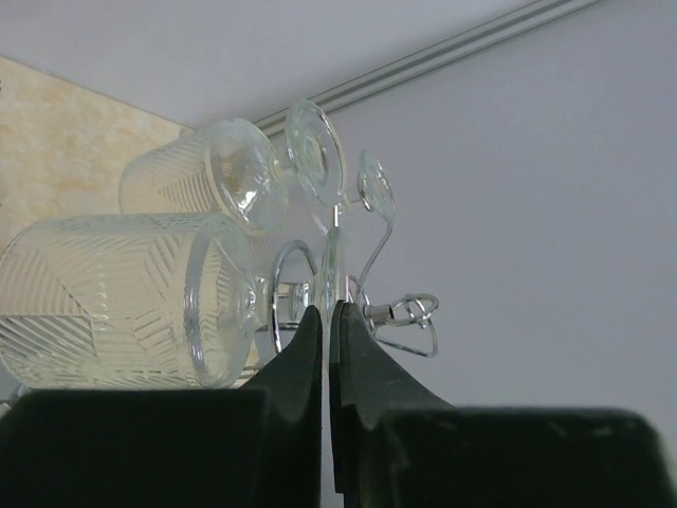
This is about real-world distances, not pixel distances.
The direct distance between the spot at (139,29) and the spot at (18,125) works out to 162 mm.
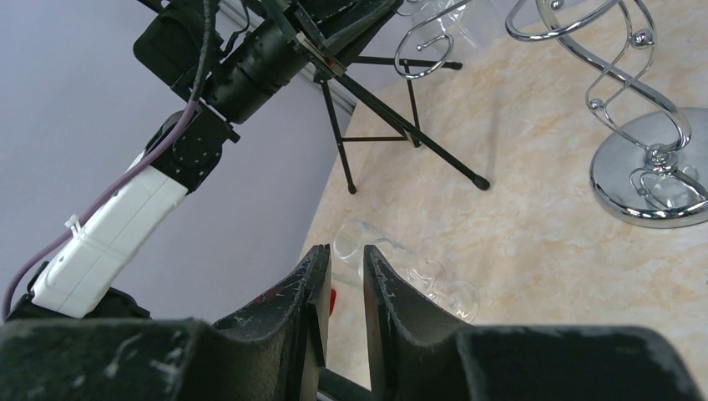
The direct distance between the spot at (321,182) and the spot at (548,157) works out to 636 mm.
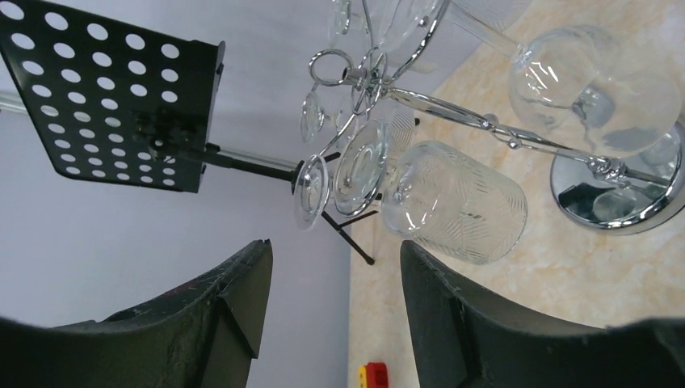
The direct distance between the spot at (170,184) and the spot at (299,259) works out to 414 mm.
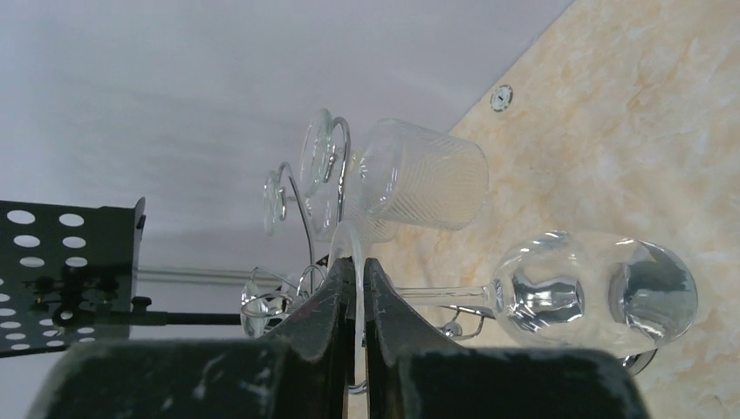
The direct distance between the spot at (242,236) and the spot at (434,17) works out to 627 mm.
